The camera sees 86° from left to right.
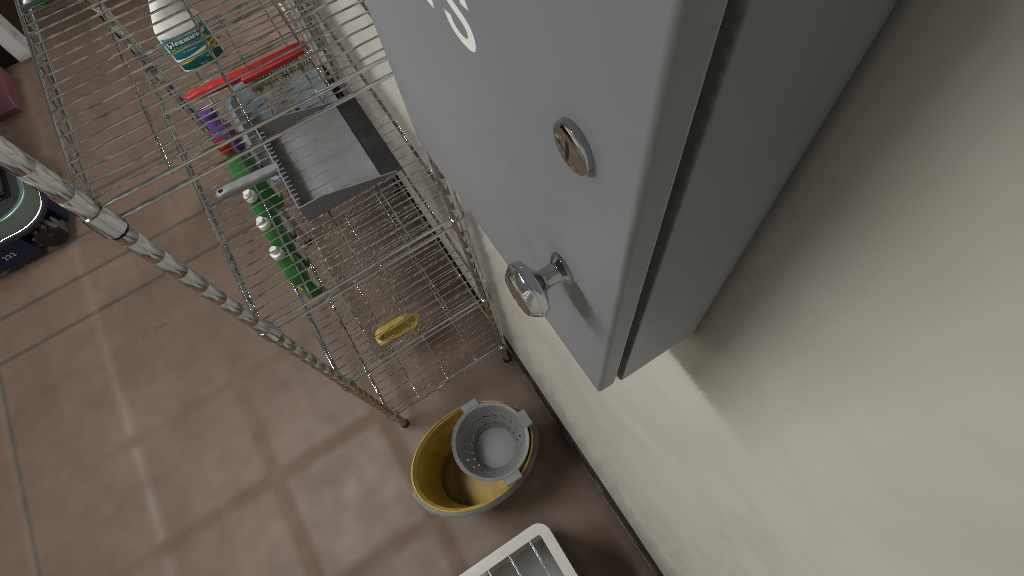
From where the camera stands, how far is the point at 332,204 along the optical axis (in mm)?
1094

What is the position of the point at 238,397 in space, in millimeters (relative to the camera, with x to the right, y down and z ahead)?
(-990, 396, 1983)

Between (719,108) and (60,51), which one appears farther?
(60,51)

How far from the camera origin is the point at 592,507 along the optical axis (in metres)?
1.72

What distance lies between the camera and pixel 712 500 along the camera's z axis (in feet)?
2.13

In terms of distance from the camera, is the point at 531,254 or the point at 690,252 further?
the point at 531,254

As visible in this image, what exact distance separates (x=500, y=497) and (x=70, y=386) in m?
1.73

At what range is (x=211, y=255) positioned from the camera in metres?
2.25

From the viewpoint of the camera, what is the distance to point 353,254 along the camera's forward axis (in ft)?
3.46

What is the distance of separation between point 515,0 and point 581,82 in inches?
1.46

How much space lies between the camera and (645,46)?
128 mm

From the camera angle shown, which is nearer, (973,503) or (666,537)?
(973,503)

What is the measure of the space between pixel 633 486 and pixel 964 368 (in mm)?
1004

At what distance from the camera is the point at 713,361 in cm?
42.6

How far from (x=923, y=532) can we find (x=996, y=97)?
254 millimetres

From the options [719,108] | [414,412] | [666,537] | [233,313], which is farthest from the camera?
[414,412]

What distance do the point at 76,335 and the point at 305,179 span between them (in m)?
1.69

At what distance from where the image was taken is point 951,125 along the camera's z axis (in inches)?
6.64

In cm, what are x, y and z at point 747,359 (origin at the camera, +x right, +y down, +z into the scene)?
(16.1, 4.9, 37.4)

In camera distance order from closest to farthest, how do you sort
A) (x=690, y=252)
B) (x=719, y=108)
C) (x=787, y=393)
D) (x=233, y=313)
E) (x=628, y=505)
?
1. (x=719, y=108)
2. (x=690, y=252)
3. (x=787, y=393)
4. (x=233, y=313)
5. (x=628, y=505)

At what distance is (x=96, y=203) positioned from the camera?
0.64 m

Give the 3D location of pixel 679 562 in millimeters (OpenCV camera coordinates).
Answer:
(351, 575, 1148)

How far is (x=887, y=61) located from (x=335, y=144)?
3.715 feet
